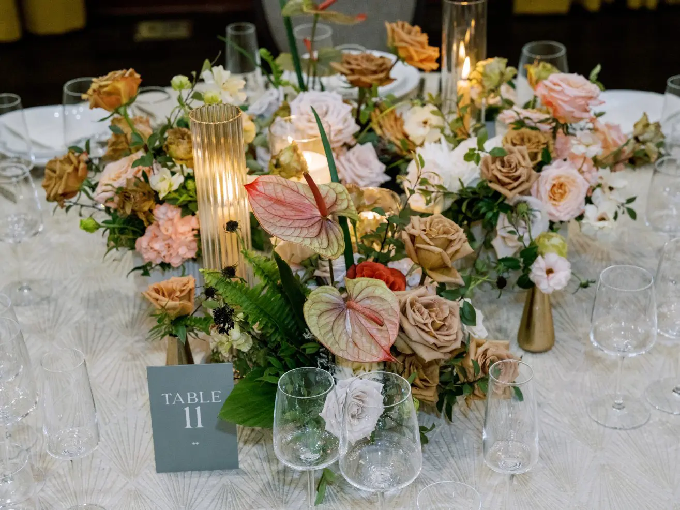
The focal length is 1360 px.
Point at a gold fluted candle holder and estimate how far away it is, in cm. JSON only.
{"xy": [220, 184], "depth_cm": 173.8}
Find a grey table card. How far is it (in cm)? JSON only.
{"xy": [191, 417], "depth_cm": 169.9}
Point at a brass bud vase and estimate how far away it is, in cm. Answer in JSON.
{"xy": [537, 323], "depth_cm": 193.0}
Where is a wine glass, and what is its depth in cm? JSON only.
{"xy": [623, 337], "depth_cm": 174.7}
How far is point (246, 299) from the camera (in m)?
1.674
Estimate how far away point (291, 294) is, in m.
1.680
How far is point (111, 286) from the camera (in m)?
2.122
